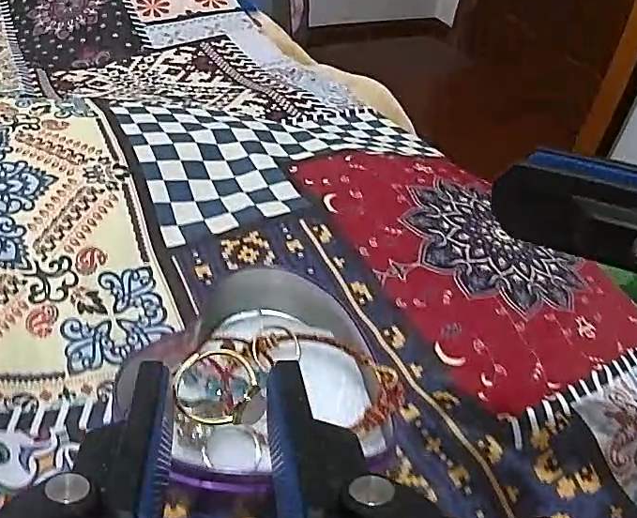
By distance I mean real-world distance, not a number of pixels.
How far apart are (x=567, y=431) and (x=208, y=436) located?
0.486 feet

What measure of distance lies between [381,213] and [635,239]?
220 millimetres

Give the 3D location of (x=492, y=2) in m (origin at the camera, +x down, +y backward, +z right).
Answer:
(-0.913, -1.892, 0.666)

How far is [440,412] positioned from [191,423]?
103mm

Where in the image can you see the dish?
(315, 372)

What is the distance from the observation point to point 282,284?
0.24 meters

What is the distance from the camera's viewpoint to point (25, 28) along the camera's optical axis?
1.872ft

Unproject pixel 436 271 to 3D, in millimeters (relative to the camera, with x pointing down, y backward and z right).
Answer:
(7, -298, 62)

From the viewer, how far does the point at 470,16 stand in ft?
6.59

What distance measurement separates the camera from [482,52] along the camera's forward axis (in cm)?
200.9

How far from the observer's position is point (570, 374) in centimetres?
25.3

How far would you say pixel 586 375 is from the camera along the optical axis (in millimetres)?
253

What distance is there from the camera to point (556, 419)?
226 mm

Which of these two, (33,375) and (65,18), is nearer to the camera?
(33,375)

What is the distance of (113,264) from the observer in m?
0.26

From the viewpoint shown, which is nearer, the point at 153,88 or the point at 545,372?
the point at 545,372

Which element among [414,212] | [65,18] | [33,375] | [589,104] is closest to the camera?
[33,375]

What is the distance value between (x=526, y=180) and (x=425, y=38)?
2210 millimetres
